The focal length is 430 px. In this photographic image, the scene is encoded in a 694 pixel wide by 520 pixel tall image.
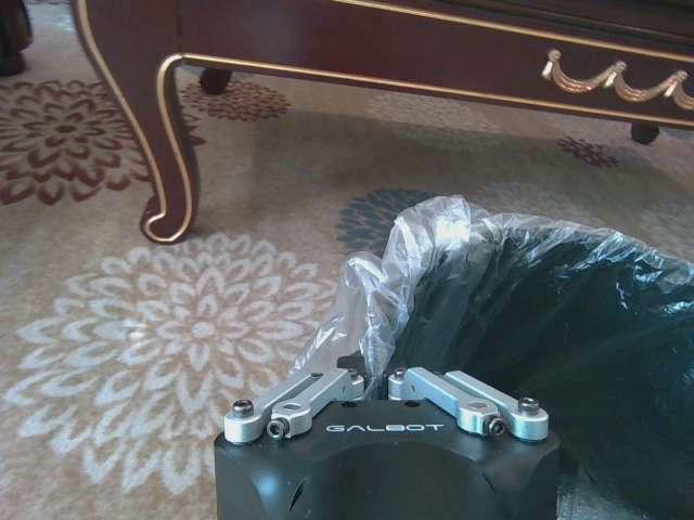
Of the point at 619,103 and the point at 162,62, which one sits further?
the point at 619,103

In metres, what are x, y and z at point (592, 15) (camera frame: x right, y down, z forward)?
(0.329, -0.340, 0.576)

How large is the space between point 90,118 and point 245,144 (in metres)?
0.370

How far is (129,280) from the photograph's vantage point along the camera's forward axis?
26.11 inches

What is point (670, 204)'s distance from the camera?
1219 millimetres

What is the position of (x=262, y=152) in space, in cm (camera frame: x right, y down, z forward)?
(-21.0, -27.7, 103.7)

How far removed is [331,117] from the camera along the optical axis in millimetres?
1270

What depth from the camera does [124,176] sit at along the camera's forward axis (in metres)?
0.867

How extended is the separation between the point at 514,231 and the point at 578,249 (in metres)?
0.041

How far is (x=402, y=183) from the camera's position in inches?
41.01

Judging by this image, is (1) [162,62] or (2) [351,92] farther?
(2) [351,92]

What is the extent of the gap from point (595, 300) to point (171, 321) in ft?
1.808

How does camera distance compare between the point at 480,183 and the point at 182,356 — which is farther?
the point at 480,183

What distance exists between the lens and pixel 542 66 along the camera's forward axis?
0.618m

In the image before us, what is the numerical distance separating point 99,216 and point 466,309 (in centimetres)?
74.7

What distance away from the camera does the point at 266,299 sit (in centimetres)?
68.3

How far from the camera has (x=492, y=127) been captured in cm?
143.9

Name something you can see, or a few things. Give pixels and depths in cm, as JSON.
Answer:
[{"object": "carpet", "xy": [164, 326], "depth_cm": 61.0}, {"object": "bag", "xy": [434, 244], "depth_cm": 21.9}]
